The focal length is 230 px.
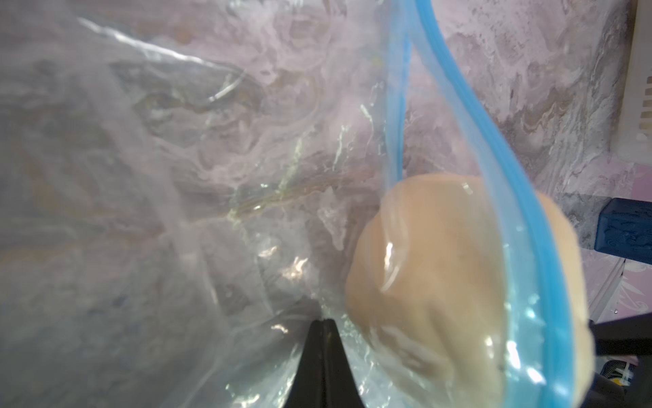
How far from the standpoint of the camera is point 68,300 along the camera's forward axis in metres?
0.058

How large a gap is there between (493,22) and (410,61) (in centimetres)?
6.8

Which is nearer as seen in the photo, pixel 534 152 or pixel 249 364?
pixel 249 364

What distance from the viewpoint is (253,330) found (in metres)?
0.084

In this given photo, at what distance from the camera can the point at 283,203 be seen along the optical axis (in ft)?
0.267

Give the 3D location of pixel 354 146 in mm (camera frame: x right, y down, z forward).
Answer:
(12, -20, 92)

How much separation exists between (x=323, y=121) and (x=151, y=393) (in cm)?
9.9

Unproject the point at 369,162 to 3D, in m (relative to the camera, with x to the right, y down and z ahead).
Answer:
(0.020, -0.015, 0.097)

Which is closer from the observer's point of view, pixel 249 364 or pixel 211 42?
pixel 211 42

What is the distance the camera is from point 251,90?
7.0 cm

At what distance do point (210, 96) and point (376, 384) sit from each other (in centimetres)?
14.3

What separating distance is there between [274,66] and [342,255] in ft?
0.233

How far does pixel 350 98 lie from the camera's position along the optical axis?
0.088 metres

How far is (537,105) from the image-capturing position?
0.537 feet

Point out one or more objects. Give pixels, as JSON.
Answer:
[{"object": "pear", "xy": [440, 282]}, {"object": "parted zip", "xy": [494, 169]}]

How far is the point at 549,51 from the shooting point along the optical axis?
0.159m

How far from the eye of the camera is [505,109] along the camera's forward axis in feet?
0.470

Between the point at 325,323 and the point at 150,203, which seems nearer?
the point at 150,203
